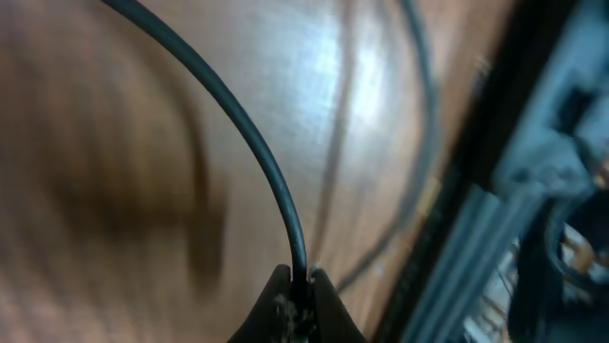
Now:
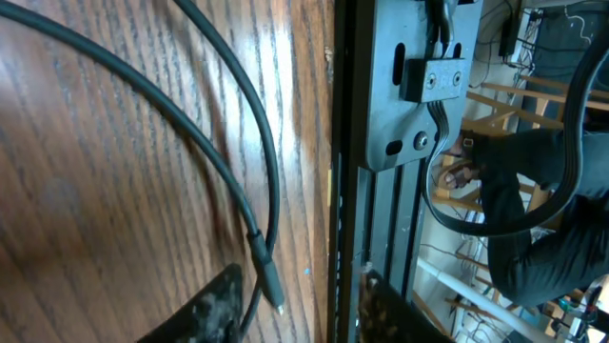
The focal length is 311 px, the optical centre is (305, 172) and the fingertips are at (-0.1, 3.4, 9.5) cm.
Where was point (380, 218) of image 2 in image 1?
[471, 243]
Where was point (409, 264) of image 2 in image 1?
[475, 295]
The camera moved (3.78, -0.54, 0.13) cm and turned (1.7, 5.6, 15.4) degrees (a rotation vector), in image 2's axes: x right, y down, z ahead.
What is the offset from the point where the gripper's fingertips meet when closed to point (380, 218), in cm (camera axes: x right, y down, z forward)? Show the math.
In image 1: (471, 243)
Lens distortion: small
Corrected for the turn = (471, 243) rotated by (-1.7, -5.6, -15.4) degrees = (448, 208)
Disparity in x = 448 − 380 = 68 px
Pixels from centre = 448 − 305 = 143 px
Depth = (focal length × move right − pixels from centre × move ahead) ÷ disparity = (311 × 3.78 − 143 × 0.13) ÷ 68 = (1175.58 − 18.59) ÷ 68 = 1156.99 ÷ 68 = 17.0 cm
Right of the camera = (x − centre x) × depth ÷ focal length = (380 − 305) × 17.0 ÷ 311 = 4.1 cm
Down from the camera = (y − centre y) × depth ÷ focal length = (218 − 172) × 17.0 ÷ 311 = 2.5 cm
From the fingertips = (right, down, depth) − fingertips = (4.1, 2.5, 17.0) − (-0.1, 3.4, 9.5) = (4.2, -0.9, 7.5) cm
Between the fingers? no
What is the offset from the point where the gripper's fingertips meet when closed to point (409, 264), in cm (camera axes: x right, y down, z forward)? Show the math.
In image 1: (475, 295)
Lens distortion: small
Corrected for the turn = (475, 295) rotated by (-1.7, -5.6, -15.4) degrees = (465, 255)
Disparity in x = 465 − 409 = 56 px
Pixels from centre = 465 − 305 = 160 px
Depth = (focal length × move right − pixels from centre × move ahead) ÷ disparity = (311 × 3.78 − 160 × 0.13) ÷ 56 = (1175.58 − 20.8) ÷ 56 = 1154.78 ÷ 56 = 20.6 cm
Right of the camera = (x − centre x) × depth ÷ focal length = (409 − 305) × 20.6 ÷ 311 = 6.9 cm
Down from the camera = (y − centre y) × depth ÷ focal length = (264 − 172) × 20.6 ÷ 311 = 6.1 cm
From the fingertips = (right, down, depth) − fingertips = (6.9, 6.1, 20.6) − (-0.1, 3.4, 9.5) = (7.0, 2.7, 11.1) cm
Between the fingers? no
